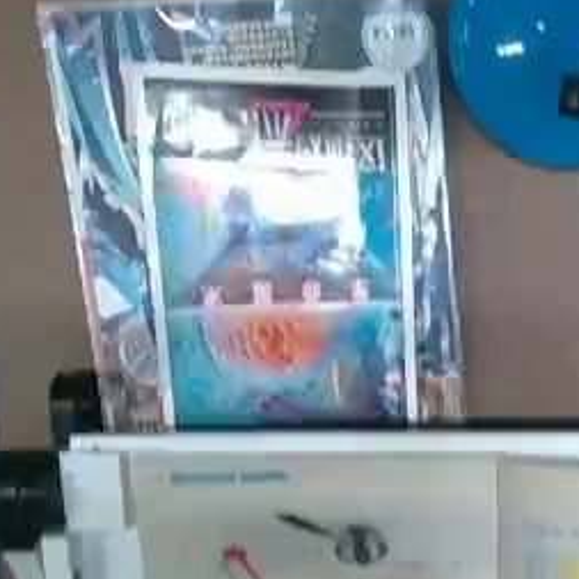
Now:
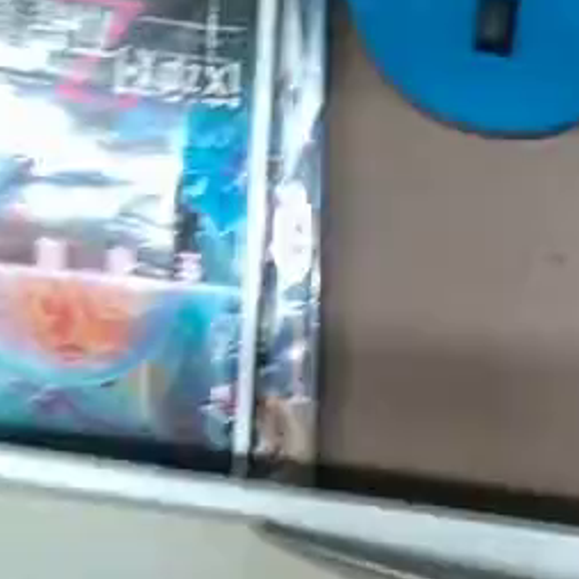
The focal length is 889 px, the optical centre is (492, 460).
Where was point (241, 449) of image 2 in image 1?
[413, 416]
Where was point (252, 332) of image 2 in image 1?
[412, 331]
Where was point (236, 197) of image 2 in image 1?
[390, 235]
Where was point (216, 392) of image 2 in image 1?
[389, 378]
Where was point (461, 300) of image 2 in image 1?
[557, 289]
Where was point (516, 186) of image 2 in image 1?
out of view
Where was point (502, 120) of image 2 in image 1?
[576, 159]
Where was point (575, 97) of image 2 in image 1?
out of view
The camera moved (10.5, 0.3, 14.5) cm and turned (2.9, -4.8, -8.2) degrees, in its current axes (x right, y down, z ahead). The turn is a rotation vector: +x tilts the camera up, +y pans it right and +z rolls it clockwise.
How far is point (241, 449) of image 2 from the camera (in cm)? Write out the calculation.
In image 1: (413, 416)
Lens distortion: small
Corrected for the turn = (413, 416) rotated by (-2.9, 4.8, 8.2) degrees = (491, 456)
Shift in x = 491 − 241 = 250 px
Pixels from centre = 491 − 492 = -1 px
Depth = (focal length × move right − pixels from centre × move ahead) ÷ shift = (889 × 10.5 − (-1) × 14.5) ÷ 250 = (9334.5 − (-14.5)) ÷ 250 = 9349 ÷ 250 = 37.4 cm
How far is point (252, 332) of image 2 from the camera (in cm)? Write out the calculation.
In image 1: (412, 331)
Lens distortion: small
Corrected for the turn = (412, 331) rotated by (-2.9, 4.8, 8.2) degrees = (503, 372)
Shift in x = 503 − 252 = 251 px
Pixels from centre = 503 − 492 = 11 px
Depth = (focal length × move right − pixels from centre × move ahead) ÷ shift = (889 × 10.5 − 11 × 14.5) ÷ 251 = (9334.5 − 159.5) ÷ 251 = 9175 ÷ 251 = 36.6 cm
